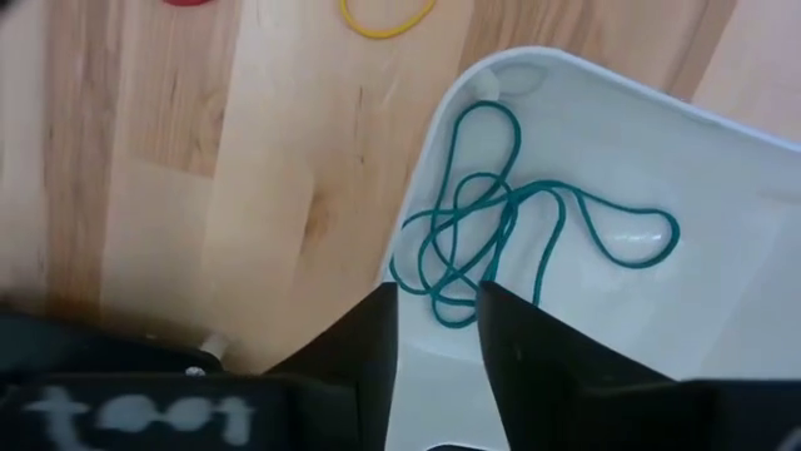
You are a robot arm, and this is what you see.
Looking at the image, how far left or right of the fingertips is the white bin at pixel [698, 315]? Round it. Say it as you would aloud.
Right: fourteen centimetres
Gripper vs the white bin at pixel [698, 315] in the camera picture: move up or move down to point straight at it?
Down
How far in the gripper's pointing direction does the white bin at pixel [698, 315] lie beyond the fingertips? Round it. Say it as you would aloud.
Eight centimetres
